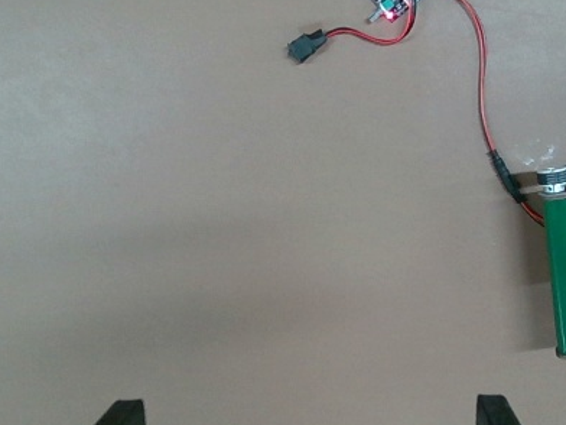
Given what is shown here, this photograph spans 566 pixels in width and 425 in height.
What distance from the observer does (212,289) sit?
60.7 cm

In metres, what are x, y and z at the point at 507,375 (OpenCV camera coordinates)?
(0.240, 0.174, 0.578)

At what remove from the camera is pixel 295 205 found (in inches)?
22.78

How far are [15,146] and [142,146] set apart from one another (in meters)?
0.133

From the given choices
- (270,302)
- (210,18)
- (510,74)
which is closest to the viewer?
(510,74)

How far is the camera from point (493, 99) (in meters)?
0.530

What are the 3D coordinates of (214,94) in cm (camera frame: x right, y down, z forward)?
(-6.7, -11.8, 57.0)

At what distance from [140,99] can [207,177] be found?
10.2 cm

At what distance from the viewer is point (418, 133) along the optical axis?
547 millimetres

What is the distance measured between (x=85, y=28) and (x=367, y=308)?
1.320 ft

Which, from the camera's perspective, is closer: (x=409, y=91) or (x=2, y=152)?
(x=409, y=91)

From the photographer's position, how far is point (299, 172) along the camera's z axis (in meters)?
0.572

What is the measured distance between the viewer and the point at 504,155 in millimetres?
538

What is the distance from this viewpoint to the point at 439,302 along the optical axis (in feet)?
1.886

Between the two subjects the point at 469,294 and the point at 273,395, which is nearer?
the point at 469,294

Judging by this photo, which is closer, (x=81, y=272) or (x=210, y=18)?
(x=210, y=18)

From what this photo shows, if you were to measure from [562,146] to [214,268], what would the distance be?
0.378 metres

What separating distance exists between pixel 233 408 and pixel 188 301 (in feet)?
0.425

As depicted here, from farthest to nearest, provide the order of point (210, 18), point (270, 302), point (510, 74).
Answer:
point (270, 302) > point (210, 18) > point (510, 74)

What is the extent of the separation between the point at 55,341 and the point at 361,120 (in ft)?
1.341

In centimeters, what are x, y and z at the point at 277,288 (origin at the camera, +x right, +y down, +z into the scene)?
(-0.4, 8.0, 59.7)

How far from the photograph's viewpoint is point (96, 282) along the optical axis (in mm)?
624

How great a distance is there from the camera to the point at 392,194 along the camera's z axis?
22.12 inches
